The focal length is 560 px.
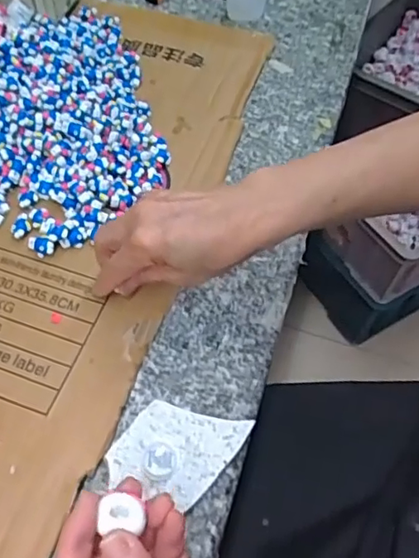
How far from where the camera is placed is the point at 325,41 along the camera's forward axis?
2.090ft

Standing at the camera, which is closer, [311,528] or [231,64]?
[311,528]

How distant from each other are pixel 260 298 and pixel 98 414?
154 millimetres

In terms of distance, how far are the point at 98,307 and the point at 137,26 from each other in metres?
0.381

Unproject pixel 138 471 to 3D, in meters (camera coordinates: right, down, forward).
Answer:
(-0.045, 0.121, 0.357)

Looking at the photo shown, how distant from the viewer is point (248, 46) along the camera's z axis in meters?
0.612

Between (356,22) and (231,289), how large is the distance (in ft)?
1.337

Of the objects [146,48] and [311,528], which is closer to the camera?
[311,528]

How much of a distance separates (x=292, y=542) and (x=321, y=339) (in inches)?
31.97

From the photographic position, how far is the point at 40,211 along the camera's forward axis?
0.455m

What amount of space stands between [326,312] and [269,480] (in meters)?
0.812

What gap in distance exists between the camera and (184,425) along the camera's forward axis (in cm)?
37.6

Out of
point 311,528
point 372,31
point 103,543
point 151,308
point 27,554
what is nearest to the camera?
point 103,543

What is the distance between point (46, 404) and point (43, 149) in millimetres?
227

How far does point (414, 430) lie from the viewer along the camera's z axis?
0.500m

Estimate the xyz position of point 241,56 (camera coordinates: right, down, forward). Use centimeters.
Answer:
(3.4, -24.1, 59.7)

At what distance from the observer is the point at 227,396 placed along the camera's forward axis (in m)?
0.398

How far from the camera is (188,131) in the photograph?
53.7 cm

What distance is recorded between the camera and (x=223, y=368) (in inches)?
16.11

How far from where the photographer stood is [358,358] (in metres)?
1.248

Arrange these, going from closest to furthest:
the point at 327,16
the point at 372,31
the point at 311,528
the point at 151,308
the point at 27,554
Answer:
the point at 27,554
the point at 151,308
the point at 311,528
the point at 327,16
the point at 372,31

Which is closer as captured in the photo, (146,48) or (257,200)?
(257,200)

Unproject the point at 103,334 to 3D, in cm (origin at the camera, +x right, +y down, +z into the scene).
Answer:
(-7.8, 4.0, 40.8)
